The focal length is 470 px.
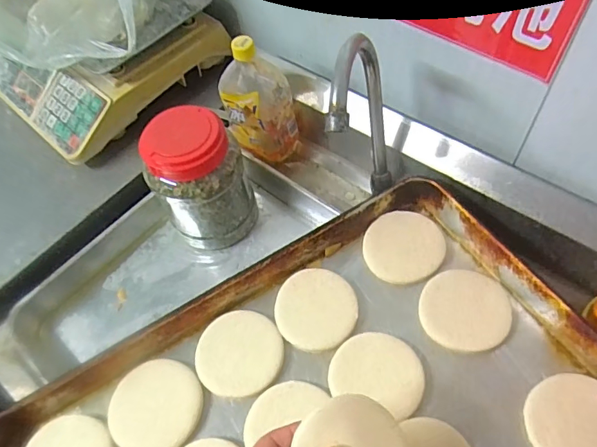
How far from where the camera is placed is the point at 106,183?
0.78m

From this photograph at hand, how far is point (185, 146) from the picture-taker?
1.920 feet

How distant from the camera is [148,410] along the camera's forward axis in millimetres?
514

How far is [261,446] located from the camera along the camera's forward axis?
14.98 inches

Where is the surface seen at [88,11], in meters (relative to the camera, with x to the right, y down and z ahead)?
(-0.318, -0.320, 0.706)

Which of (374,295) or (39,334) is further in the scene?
(39,334)

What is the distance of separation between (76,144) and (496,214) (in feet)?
2.18

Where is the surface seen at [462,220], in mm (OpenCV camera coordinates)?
(210, -4, 595)

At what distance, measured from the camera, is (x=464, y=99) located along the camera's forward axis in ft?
2.07

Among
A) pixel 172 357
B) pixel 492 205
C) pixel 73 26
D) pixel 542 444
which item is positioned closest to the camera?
pixel 542 444

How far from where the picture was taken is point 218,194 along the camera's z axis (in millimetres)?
612

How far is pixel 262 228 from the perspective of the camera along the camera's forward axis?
0.72 m

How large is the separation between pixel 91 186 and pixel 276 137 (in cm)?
31.6

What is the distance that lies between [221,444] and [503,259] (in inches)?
15.23

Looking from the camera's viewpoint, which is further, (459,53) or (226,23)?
(226,23)

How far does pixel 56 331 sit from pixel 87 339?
0.179 ft

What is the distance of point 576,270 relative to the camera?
1.977 ft

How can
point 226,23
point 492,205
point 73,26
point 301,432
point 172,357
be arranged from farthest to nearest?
point 226,23 > point 73,26 > point 492,205 > point 172,357 > point 301,432

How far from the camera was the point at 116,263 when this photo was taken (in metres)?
0.70

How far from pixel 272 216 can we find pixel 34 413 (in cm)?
40.2

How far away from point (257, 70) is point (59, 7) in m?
0.33

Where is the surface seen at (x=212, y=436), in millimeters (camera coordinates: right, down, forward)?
(-93, 231, 506)

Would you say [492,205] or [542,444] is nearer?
[542,444]
